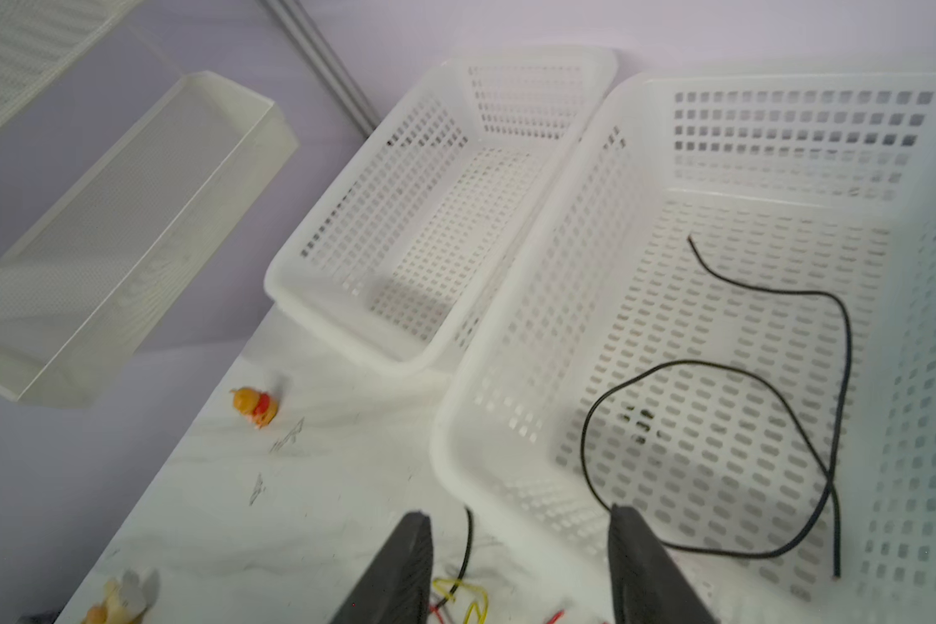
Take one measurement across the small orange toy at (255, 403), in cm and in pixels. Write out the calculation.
Actual span ≈ 4.7 cm
Opposite edges: (239, 389), (272, 419)
Span in the image = √((272 - 239)² + (419 - 389)²) = 45 px
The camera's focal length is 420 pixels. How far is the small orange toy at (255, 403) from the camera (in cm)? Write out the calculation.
Depth = focal length · actual span / span in the image = 420 · 4.7 / 45 = 43.9 cm
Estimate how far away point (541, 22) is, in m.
0.434
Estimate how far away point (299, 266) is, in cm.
45.2
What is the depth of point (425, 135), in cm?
53.0
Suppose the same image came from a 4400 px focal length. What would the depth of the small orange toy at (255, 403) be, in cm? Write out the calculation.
Depth = focal length · actual span / span in the image = 4400 · 4.7 / 45 = 459.6 cm
